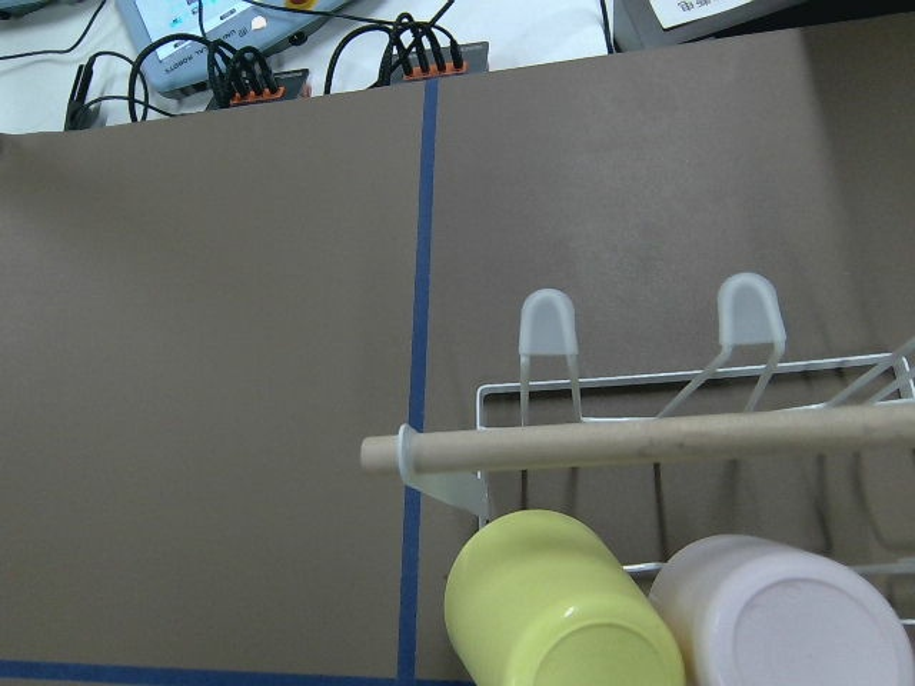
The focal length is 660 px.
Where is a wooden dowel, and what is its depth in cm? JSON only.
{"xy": [792, 432], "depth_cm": 19.1}
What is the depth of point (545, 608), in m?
0.202
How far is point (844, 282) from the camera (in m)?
0.375
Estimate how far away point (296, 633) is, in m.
0.373
